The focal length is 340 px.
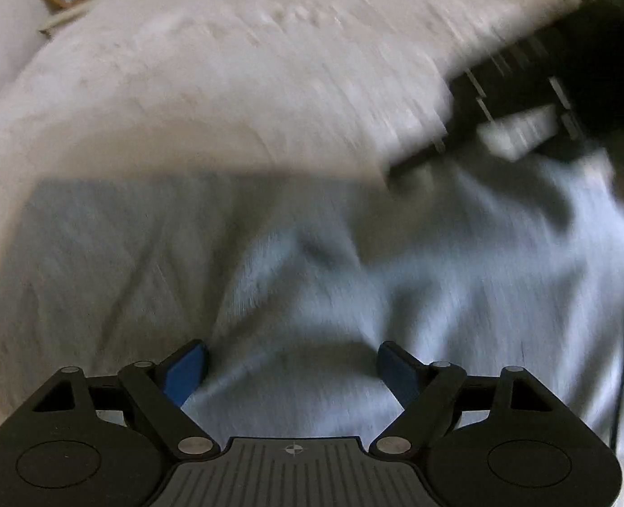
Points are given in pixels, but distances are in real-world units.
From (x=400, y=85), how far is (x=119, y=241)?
24.6cm

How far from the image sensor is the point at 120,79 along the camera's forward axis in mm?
260

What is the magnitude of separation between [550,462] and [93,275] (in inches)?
7.88

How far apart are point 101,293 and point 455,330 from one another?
6.94 inches

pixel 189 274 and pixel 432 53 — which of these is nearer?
pixel 189 274

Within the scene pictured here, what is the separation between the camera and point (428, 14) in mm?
385

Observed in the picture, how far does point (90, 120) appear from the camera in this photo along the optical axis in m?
0.222

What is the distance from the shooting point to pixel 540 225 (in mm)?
173

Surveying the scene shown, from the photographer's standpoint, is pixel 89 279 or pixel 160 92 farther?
pixel 160 92

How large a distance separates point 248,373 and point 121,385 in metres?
0.061

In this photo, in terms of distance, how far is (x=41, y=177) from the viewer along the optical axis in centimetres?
18.7

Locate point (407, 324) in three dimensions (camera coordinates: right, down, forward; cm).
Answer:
(4.3, 3.1, 14.5)

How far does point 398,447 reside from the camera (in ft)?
0.192

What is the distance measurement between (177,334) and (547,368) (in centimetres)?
18.5

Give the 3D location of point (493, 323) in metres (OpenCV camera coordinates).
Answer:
(0.089, 0.033, 0.145)

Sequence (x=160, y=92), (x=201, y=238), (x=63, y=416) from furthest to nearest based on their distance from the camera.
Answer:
(x=160, y=92)
(x=201, y=238)
(x=63, y=416)

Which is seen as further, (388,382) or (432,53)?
(432,53)

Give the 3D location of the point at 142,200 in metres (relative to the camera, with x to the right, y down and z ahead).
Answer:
(-0.097, -0.032, 0.173)

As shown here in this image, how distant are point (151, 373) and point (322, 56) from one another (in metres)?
0.301

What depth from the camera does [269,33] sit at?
313 millimetres

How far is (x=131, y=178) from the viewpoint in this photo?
18.1 cm

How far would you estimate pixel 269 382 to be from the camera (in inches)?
5.20

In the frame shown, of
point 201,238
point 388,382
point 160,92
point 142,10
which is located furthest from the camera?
point 142,10
